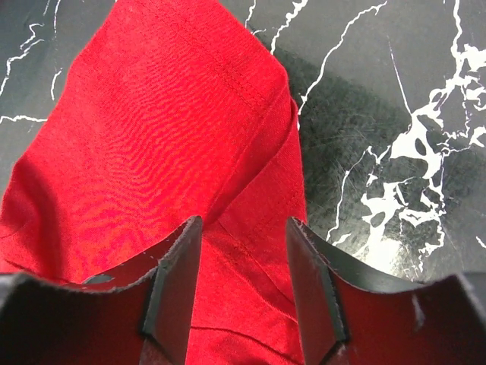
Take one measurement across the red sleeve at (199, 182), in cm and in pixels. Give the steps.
Physical size: about 15.7 cm
Edge pixels: (9, 182), (303, 182)
Size in pixels = 303 - 9 = 294 px
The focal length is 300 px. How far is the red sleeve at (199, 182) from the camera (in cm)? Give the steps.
Distance from the camera = focal length * physical size / size in pixels = 300 * 15.7 / 294 = 16.0 cm
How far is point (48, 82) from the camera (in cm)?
15.7
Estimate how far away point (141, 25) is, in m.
0.15
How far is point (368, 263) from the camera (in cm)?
16.4
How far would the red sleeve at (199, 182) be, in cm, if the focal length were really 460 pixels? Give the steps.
Distance from the camera = focal length * physical size / size in pixels = 460 * 15.7 / 294 = 24.6 cm
